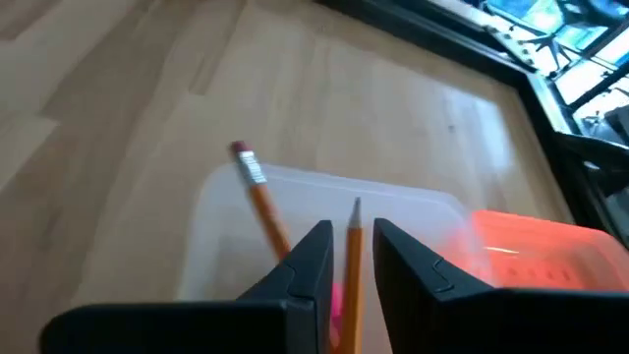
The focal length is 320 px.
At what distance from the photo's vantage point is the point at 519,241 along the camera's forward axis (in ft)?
0.677

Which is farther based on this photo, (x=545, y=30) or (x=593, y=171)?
(x=545, y=30)

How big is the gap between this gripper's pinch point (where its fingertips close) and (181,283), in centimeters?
7.7

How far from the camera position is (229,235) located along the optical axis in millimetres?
152

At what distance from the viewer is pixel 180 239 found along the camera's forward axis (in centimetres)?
14.3

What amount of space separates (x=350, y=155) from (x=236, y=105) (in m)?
0.079

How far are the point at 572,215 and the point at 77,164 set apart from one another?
0.342 meters

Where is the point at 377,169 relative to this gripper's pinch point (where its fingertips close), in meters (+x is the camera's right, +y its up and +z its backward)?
(0.029, 0.024, -0.103)

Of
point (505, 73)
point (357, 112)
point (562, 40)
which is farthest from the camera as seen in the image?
point (562, 40)

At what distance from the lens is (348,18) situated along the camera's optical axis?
0.315 meters

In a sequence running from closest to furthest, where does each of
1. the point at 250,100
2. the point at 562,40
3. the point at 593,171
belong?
the point at 250,100 → the point at 593,171 → the point at 562,40

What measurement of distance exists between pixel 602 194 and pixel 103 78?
0.381m

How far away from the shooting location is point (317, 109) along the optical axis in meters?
0.224

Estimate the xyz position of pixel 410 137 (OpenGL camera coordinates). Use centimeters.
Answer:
(7.1, 3.1, -24.5)

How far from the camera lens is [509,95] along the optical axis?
0.347 meters

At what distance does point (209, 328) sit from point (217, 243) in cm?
11.8

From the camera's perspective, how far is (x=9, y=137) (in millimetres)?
141

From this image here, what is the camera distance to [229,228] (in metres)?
0.154

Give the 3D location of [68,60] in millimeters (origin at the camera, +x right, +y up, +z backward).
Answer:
(-138, 65, -174)

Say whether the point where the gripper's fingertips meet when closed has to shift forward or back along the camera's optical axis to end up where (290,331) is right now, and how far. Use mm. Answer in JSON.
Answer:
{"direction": "back", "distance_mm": 71}

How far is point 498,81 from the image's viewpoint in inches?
14.12

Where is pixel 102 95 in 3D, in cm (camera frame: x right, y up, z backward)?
(-11.6, 4.4, -17.0)

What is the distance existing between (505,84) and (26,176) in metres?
0.420

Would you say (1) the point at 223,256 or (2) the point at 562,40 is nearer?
(1) the point at 223,256

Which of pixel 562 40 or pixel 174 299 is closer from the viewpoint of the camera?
pixel 174 299

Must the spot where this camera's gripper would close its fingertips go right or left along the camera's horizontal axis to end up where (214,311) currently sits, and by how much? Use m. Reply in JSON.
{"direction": "left", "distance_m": 0.022}
